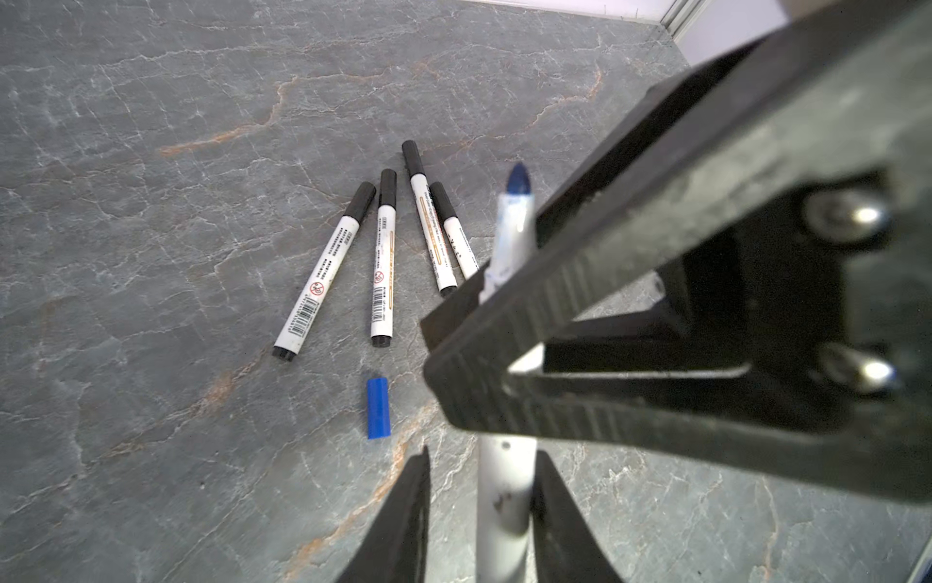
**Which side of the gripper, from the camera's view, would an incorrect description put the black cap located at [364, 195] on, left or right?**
Right

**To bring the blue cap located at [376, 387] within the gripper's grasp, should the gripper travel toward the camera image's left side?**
Yes

